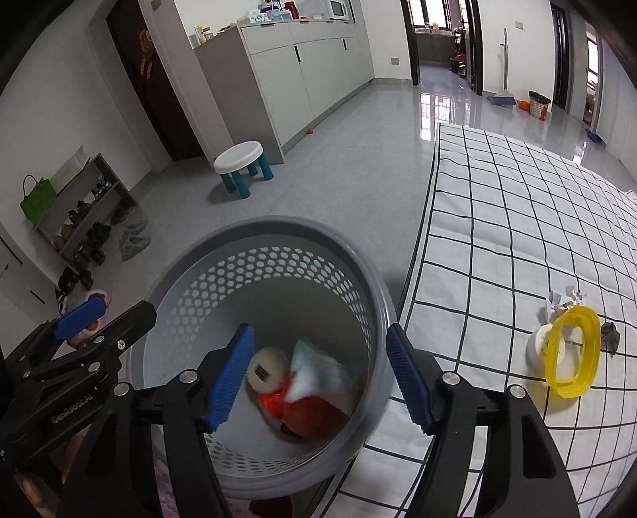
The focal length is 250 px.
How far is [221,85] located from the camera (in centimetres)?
92.6

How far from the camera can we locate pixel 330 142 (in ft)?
4.350

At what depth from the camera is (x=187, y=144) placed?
1702mm

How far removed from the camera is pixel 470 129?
34.8cm

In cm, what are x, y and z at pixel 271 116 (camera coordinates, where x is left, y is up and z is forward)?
(25.0, 80.1, 106.3)

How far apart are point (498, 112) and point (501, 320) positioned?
2.504 meters

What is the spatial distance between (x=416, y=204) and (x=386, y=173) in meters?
0.254

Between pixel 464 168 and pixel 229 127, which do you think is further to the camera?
pixel 229 127

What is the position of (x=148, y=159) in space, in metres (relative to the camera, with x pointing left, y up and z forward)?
(1.640, 1.069, 1.734)

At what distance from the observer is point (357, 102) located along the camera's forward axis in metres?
1.759

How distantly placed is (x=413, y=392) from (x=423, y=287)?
0.416ft

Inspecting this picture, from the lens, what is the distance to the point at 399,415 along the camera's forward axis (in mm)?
140

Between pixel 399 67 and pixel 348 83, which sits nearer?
pixel 348 83

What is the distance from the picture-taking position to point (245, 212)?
3.518 feet

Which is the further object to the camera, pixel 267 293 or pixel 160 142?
pixel 160 142

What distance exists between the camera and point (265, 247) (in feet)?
0.901

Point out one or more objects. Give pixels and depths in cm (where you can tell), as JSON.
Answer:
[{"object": "pale blue-white wrapper", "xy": [319, 373]}, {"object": "yellow ring-shaped lid", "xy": [573, 353]}, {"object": "checked tablecloth", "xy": [498, 223], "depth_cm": 21.2}, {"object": "white cup", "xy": [538, 347]}]

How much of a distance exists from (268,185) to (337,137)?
57.8cm
